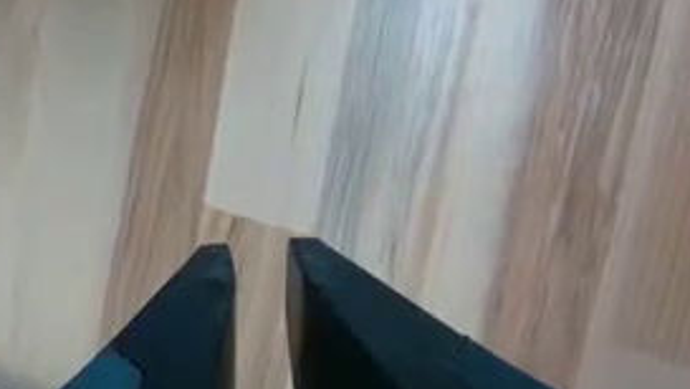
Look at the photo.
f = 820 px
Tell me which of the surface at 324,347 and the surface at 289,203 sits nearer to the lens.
surface at 324,347
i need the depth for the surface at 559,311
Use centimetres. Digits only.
26.5
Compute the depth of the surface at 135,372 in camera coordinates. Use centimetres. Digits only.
6.7
